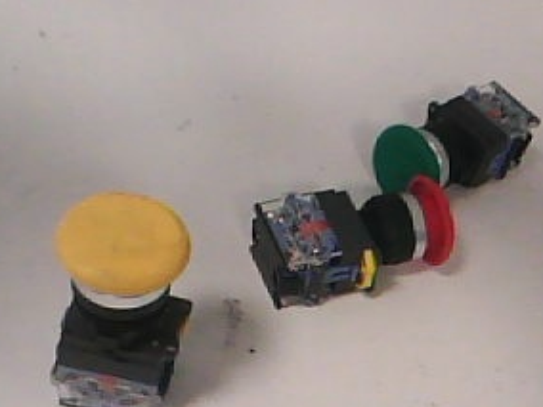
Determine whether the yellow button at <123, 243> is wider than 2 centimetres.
yes

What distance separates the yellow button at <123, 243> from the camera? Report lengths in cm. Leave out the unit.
27.4

